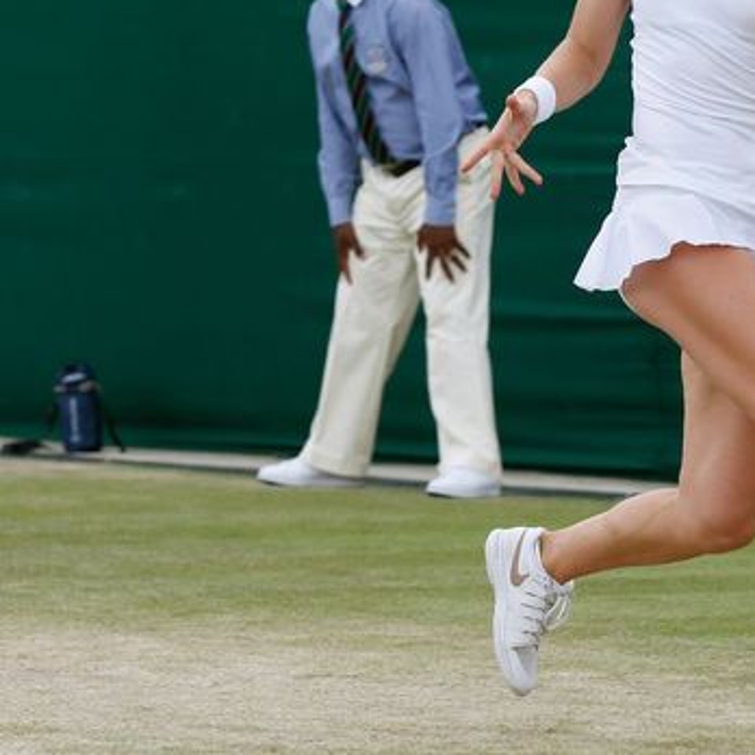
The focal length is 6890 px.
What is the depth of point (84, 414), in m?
26.859
